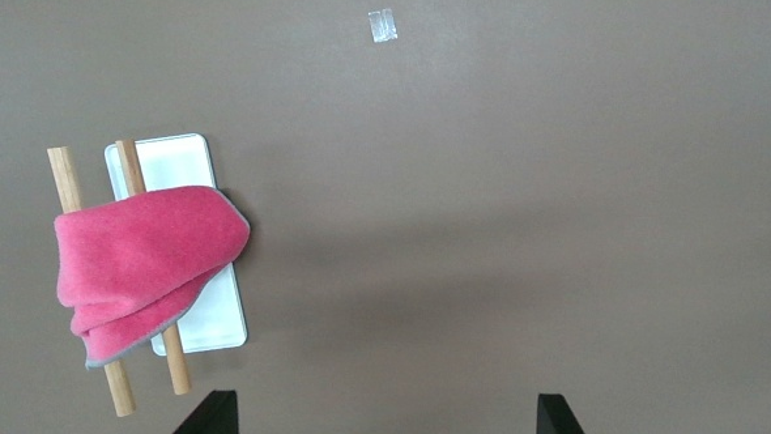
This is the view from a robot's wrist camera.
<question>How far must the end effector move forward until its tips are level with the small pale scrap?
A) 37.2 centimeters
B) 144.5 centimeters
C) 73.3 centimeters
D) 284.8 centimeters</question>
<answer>A</answer>
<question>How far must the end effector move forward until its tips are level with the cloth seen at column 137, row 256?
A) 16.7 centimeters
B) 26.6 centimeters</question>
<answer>B</answer>
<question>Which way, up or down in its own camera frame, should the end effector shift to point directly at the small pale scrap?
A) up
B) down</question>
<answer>A</answer>
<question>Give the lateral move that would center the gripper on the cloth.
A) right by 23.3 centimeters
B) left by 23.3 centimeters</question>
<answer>B</answer>
